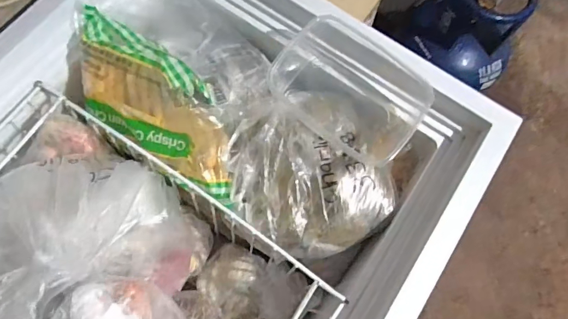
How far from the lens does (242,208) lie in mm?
590

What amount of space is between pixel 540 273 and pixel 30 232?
1.295 m

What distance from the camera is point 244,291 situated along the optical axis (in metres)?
0.672

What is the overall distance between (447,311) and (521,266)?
26.4 centimetres

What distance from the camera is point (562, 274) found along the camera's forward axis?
4.024 ft

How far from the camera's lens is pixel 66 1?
592mm

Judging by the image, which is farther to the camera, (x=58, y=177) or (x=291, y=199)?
(x=291, y=199)

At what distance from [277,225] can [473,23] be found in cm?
73.4

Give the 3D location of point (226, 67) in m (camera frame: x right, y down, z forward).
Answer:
(-0.087, -0.139, 0.646)

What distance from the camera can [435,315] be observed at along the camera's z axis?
3.929 ft

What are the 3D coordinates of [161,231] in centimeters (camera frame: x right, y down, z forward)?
(-16.2, 9.5, 56.8)

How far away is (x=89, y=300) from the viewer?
46.0 cm

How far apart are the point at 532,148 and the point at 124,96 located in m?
1.321

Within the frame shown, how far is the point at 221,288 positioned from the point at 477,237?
0.912 m

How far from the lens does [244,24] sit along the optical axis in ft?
2.130

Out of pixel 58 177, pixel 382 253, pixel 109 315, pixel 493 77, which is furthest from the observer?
pixel 493 77

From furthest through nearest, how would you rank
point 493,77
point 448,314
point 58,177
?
point 448,314
point 493,77
point 58,177

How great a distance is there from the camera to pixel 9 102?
1.919 ft

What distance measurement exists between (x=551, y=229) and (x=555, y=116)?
1.306 feet

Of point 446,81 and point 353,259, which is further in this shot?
point 353,259

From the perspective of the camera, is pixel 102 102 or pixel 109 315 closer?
pixel 109 315

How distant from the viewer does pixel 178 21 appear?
0.649m

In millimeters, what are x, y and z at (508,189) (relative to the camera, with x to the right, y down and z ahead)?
(691, 93, 1318)
